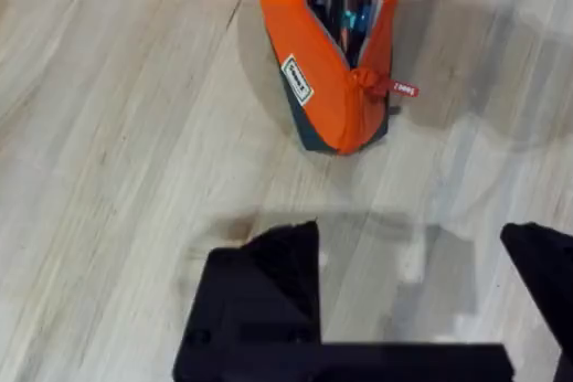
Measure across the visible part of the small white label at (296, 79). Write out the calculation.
Physical span ≈ 3.7 cm
Edge pixels: (285, 60), (308, 99)
Apparent span = √((308 - 285)² + (99 - 60)²) = 45 px
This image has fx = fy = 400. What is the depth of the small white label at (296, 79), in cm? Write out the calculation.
Distance from the camera = focal length × physical span / apparent span = 400 × 3.7 / 45 = 32.9 cm
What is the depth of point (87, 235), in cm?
35.0
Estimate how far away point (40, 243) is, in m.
0.348
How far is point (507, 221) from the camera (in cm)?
35.9
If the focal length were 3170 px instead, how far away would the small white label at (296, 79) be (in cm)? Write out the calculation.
Distance from the camera = focal length × physical span / apparent span = 3170 × 3.7 / 45 = 260.6 cm
